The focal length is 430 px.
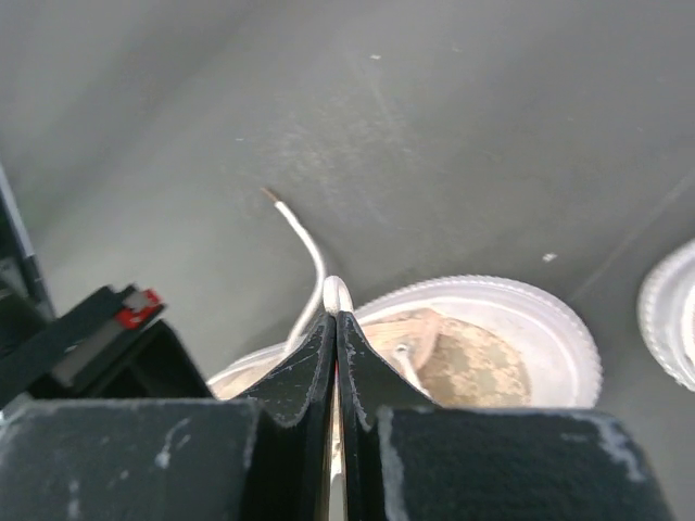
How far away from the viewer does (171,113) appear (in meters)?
0.347

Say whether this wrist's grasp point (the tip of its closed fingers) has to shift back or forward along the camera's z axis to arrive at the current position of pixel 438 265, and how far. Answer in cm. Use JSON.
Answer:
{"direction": "forward", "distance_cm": 11.7}

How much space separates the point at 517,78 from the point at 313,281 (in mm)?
181

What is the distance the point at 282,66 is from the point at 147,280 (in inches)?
8.14

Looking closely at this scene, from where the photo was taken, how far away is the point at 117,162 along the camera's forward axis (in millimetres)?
371

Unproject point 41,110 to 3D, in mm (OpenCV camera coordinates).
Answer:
(-298, -150, 411)

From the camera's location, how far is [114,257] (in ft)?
1.228

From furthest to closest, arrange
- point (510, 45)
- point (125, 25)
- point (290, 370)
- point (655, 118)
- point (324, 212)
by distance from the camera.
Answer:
1. point (125, 25)
2. point (324, 212)
3. point (510, 45)
4. point (655, 118)
5. point (290, 370)

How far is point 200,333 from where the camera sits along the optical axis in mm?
339

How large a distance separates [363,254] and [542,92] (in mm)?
143

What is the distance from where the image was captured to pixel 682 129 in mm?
217

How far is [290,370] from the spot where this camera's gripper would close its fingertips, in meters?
0.057

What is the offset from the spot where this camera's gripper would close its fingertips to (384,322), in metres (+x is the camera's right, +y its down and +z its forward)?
(0.024, 0.012, 0.082)

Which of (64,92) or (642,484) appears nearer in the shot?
(642,484)

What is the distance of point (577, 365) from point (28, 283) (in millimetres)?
474

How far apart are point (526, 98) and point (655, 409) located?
0.185 m

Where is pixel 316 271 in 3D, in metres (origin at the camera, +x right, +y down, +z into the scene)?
(-0.022, 0.005, 0.298)

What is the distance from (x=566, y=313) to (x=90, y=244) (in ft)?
1.275

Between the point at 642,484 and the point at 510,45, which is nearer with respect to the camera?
the point at 642,484

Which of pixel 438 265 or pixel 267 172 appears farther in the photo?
pixel 267 172

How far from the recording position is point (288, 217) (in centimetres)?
30.5

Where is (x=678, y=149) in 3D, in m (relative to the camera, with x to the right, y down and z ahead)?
(0.171, -0.060, 0.218)

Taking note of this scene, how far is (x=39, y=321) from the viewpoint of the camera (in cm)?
14.3

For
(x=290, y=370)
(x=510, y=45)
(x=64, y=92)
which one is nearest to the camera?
(x=290, y=370)

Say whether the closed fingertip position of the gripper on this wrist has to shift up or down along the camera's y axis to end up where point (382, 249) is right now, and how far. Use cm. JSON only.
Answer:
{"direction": "up", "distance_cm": 3.0}

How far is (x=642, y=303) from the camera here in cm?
21.4

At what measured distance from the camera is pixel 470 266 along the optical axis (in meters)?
0.258
